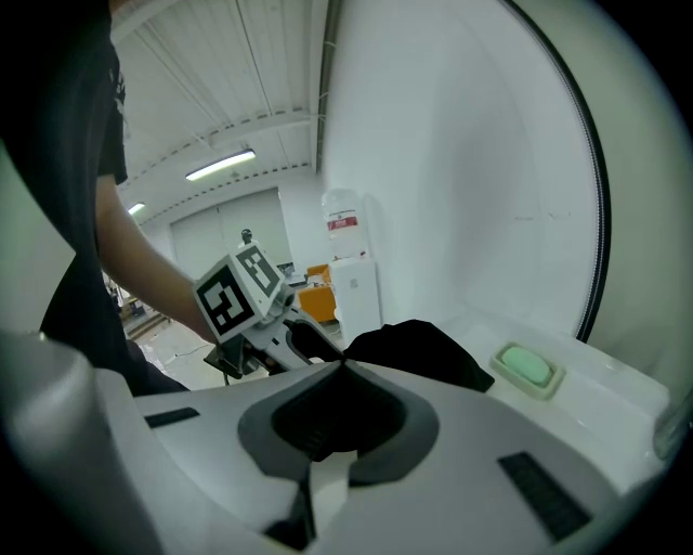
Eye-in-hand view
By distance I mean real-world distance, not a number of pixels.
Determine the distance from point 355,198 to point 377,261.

44.0 cm

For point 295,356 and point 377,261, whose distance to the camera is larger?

Point 377,261

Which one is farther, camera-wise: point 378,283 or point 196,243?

Point 196,243

